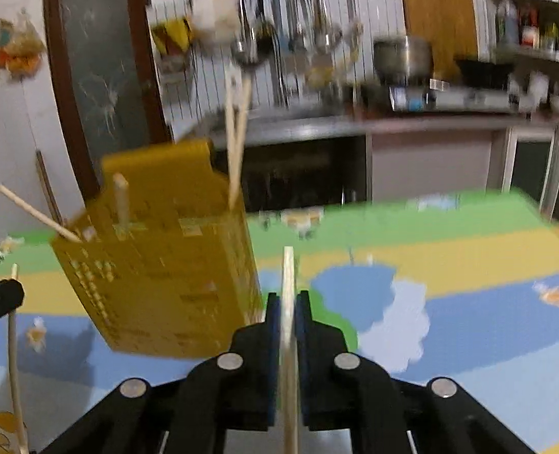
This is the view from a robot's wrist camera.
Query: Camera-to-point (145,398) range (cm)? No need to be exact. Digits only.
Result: 6
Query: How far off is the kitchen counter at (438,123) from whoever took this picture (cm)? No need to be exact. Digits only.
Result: 89
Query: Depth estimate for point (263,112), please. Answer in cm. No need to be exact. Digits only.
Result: 124
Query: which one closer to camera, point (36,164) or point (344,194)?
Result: point (344,194)
